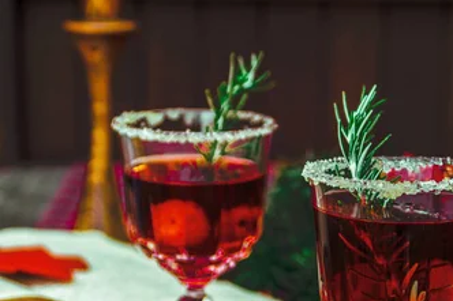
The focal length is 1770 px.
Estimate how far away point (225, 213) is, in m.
0.857
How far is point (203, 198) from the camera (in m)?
0.851
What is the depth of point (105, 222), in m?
1.046
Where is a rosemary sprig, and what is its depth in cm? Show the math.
Pixel: (235, 94)
Endpoints: (203, 155), (259, 52)
Span in pixels = √((259 − 203)² + (155 − 52)²) = 117 px
Real span ≈ 5.8 cm
Depth = focal length × real span / span in pixels = 1770 × 5.8 / 117 = 87.7 cm
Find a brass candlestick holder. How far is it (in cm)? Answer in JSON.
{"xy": [98, 71], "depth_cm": 102.2}
